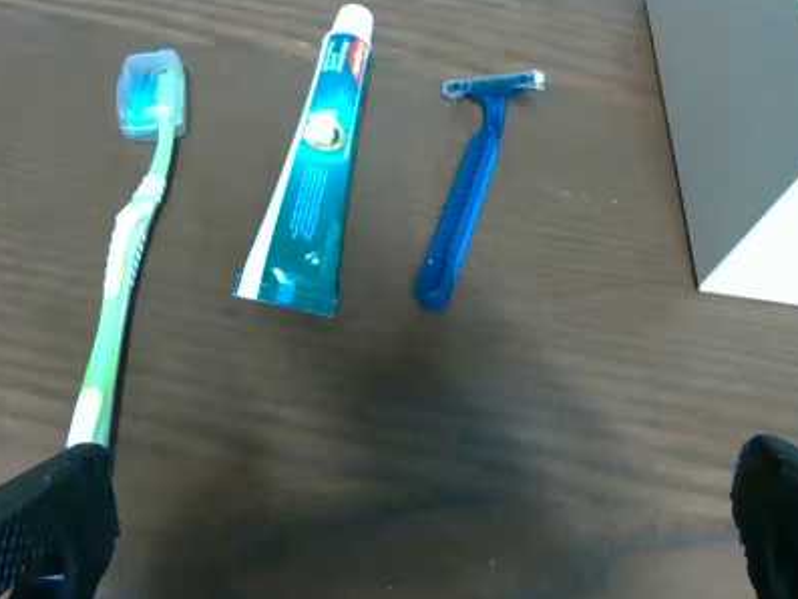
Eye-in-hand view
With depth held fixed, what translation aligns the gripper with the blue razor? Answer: Right by 0.032 m, up by 0.007 m.
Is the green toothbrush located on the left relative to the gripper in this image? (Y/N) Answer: Y.
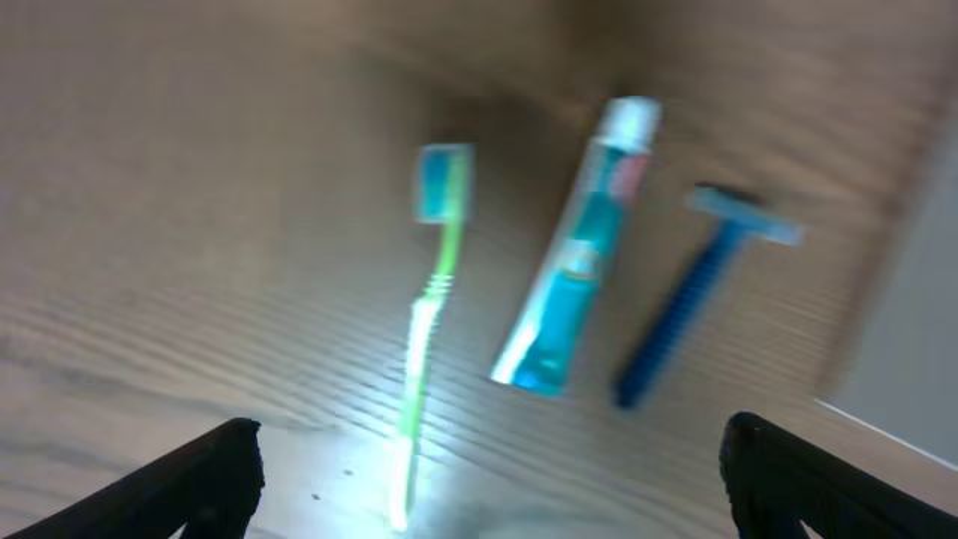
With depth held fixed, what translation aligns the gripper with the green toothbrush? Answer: Left by 0.018 m, up by 0.010 m.
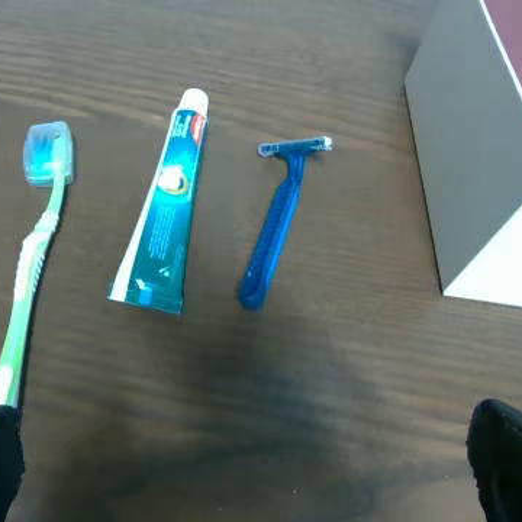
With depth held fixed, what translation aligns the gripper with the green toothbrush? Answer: Left by 0.102 m, up by 0.017 m.
